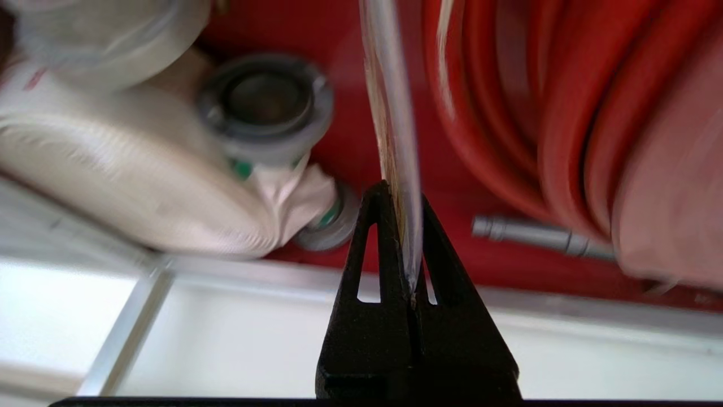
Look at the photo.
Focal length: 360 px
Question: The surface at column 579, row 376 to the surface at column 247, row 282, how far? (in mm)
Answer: 391

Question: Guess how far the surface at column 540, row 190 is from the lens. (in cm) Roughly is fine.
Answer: 26

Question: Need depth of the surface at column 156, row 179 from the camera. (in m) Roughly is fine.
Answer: 0.31

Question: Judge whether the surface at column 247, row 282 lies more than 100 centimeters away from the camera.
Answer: no

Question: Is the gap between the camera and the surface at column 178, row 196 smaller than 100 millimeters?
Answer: no

